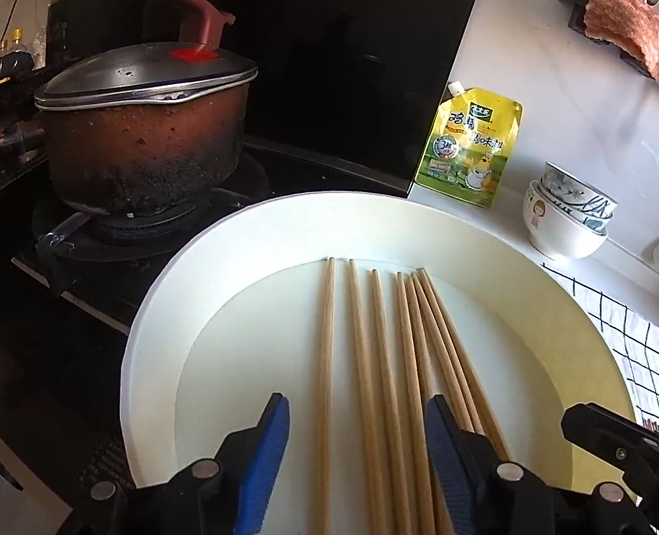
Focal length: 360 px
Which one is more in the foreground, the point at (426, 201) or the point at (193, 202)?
It looks like the point at (193, 202) is nearer.
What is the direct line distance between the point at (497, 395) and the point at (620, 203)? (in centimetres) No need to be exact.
Approximately 48 centimetres.
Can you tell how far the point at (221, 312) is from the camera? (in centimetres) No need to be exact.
It's roughly 23 centimetres from the lens.
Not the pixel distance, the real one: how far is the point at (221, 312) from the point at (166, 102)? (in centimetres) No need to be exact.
~14 centimetres
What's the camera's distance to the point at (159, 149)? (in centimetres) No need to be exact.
Estimated at 21 centimetres.
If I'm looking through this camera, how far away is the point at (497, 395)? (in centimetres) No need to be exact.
Around 21 centimetres.
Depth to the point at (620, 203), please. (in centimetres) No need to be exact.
44 centimetres, roughly.
